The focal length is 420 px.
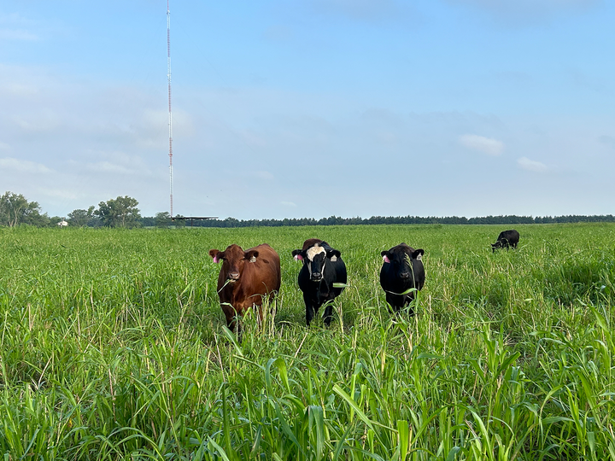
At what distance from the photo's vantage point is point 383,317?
6.71m

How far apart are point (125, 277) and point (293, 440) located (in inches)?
281

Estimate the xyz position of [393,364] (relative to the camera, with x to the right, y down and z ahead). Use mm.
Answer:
(628, 978, 3086)

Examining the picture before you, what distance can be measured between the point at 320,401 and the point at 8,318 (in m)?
5.36

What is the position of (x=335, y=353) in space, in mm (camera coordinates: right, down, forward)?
(265, 1171, 4031)

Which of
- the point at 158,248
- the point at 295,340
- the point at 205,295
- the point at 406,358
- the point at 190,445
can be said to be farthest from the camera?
the point at 158,248

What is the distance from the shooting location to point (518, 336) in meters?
5.25

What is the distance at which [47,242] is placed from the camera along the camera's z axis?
2119 centimetres

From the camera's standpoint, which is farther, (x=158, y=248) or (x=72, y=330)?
(x=158, y=248)

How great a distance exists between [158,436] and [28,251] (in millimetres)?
17146

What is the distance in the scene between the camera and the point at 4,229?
29.3 meters

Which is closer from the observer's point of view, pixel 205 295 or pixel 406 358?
pixel 406 358

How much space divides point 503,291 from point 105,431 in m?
6.73

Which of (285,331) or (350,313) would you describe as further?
(350,313)

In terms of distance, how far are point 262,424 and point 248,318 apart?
173 inches

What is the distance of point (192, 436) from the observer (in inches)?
105

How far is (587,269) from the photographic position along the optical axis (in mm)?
7770

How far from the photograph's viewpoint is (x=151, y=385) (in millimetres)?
3090

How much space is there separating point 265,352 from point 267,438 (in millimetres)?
1882

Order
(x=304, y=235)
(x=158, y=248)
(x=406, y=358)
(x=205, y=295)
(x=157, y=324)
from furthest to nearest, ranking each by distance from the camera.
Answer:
(x=304, y=235), (x=158, y=248), (x=205, y=295), (x=157, y=324), (x=406, y=358)

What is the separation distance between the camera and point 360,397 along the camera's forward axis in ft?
8.37

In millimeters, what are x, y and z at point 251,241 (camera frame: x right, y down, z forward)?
(-3228, 616, 24344)

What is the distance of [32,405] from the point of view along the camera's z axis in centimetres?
305
